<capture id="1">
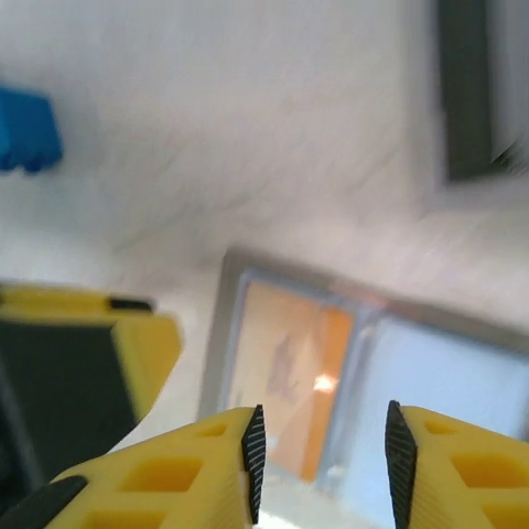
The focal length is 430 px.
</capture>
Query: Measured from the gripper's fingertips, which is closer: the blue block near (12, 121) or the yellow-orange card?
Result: yellow-orange card
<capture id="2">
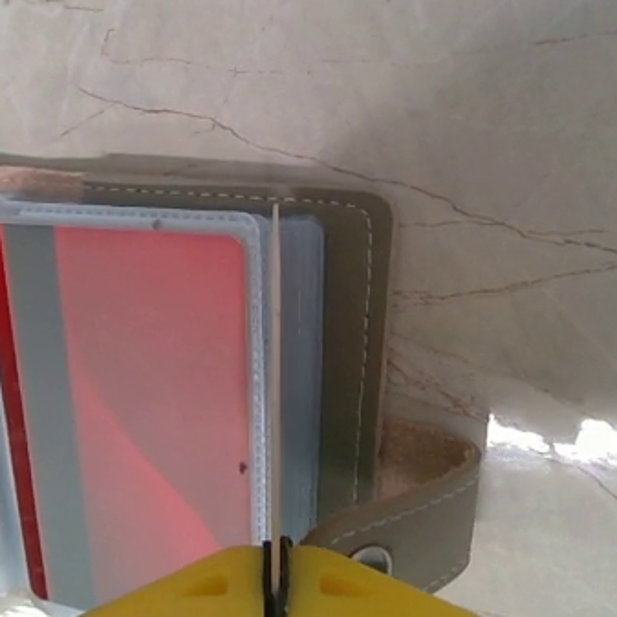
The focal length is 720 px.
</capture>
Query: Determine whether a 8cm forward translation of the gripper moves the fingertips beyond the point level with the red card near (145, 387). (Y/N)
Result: Y
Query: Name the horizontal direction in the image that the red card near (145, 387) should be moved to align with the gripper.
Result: right
